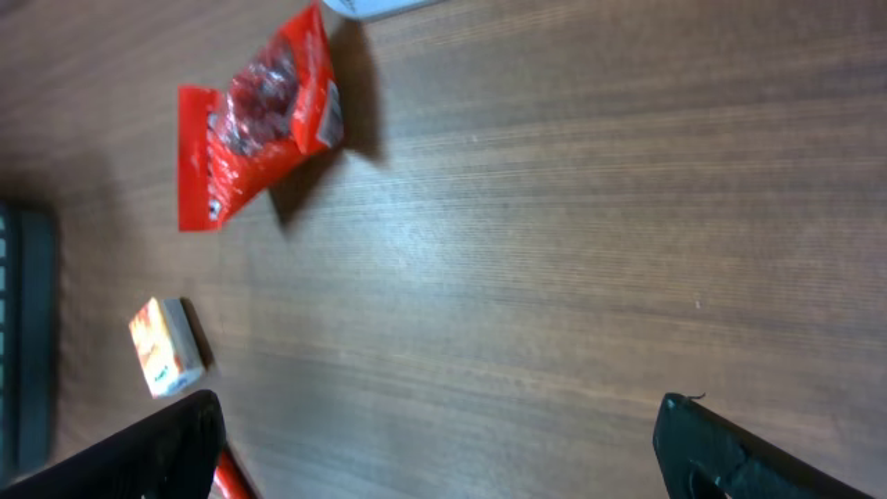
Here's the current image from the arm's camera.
**Question:** In the wrist view, how should the gripper be shifted to sit in line with the bag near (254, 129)?
[A] right: 5in; up: 1in
[B] right: 5in; down: 1in
[C] left: 5in; up: 1in
[D] left: 5in; down: 1in
**Answer:** [C]

**Question:** How far is the bag from me, looking through this camera?
[A] 8in
[B] 12in
[C] 24in
[D] 17in
**Answer:** [B]

